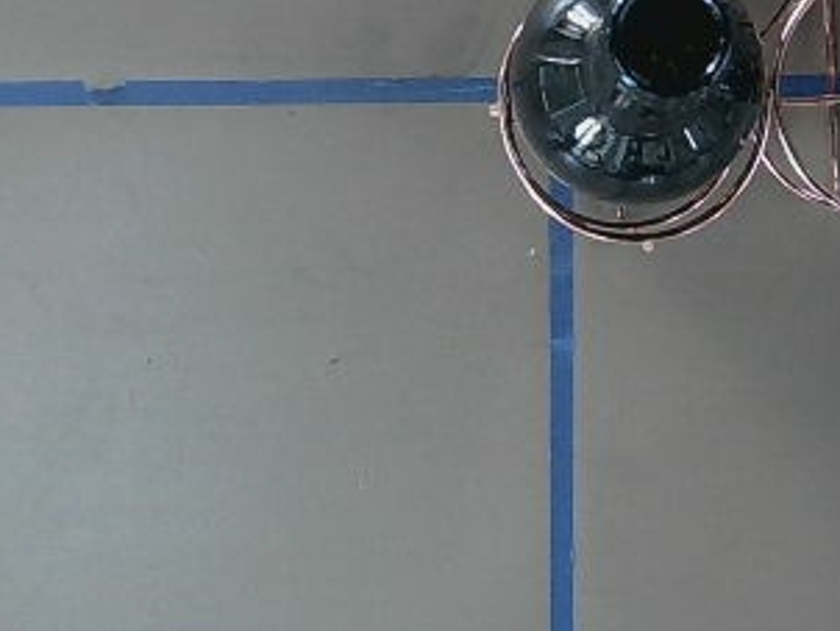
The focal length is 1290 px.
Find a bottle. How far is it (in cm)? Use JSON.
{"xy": [635, 65], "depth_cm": 26.3}
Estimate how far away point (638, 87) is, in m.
0.263
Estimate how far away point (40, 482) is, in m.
0.528
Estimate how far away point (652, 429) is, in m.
0.531
